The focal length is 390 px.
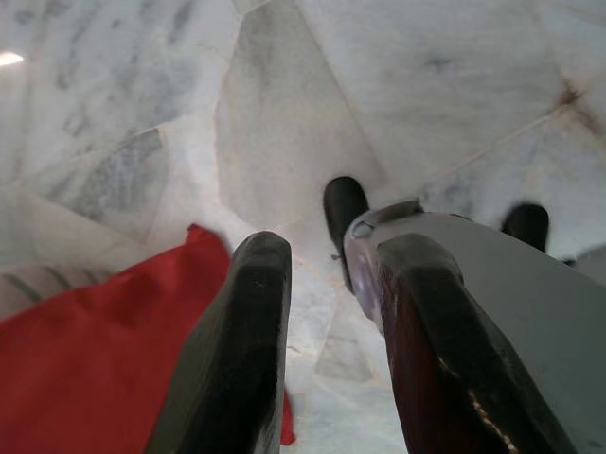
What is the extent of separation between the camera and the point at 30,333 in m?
0.39

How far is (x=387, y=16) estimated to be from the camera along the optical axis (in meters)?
0.60

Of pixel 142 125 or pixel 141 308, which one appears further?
pixel 142 125

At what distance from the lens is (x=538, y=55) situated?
59.9 cm

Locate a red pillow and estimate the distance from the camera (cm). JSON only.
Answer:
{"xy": [85, 370], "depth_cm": 40.8}

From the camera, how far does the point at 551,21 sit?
0.59 metres

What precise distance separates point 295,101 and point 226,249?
0.872ft

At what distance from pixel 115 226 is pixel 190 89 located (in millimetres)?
265

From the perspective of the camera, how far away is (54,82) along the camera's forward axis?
24.87 inches

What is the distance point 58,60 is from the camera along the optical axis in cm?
62.7

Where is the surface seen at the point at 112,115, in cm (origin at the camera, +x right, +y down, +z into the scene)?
(-32.2, -18.4, 63.3)

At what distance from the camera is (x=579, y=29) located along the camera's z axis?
59.5cm

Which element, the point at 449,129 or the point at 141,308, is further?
the point at 449,129

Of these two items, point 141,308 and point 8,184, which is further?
point 8,184

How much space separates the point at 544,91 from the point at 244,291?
69.9 centimetres

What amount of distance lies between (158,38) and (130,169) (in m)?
0.22

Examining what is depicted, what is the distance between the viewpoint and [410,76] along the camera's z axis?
607 mm

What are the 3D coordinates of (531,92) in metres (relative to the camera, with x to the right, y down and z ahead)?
(0.357, -0.214, 0.604)
